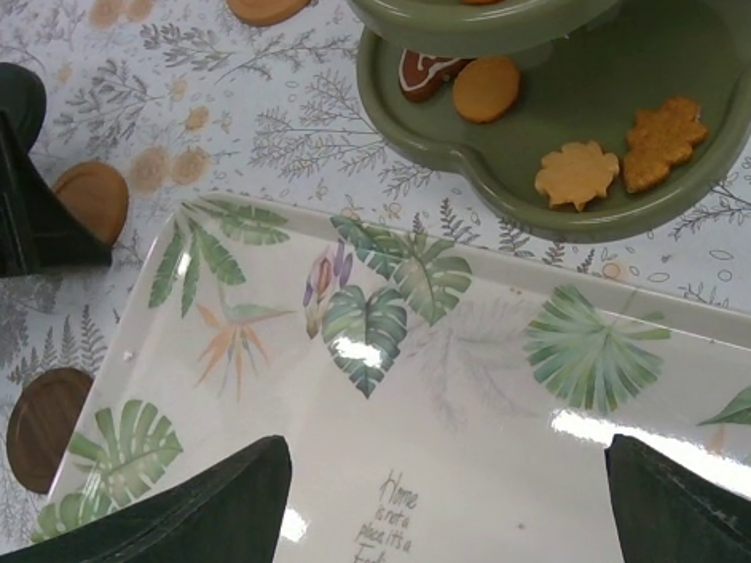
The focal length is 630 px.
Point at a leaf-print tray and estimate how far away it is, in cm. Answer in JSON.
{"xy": [447, 386], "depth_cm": 34.3}
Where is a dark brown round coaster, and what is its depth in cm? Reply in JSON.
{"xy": [40, 429], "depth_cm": 44.3}
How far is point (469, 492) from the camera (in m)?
0.326
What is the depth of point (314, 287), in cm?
38.9
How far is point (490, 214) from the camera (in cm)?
36.3
